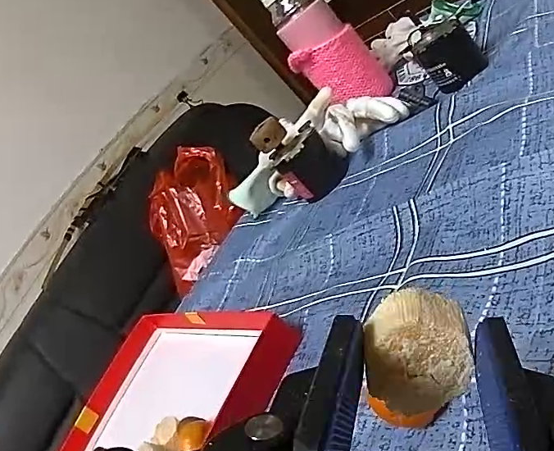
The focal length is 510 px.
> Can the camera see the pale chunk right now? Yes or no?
yes
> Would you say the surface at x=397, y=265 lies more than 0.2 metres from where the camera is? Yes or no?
yes
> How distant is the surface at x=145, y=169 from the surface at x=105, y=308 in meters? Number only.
0.451
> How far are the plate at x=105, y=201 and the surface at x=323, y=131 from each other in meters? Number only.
plate not visible
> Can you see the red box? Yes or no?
yes
